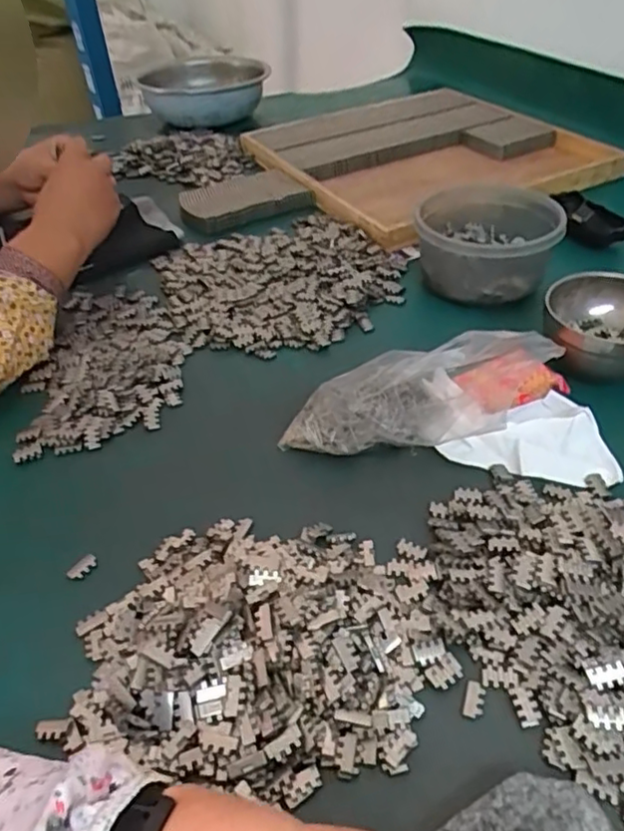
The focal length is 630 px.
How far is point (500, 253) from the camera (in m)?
0.640
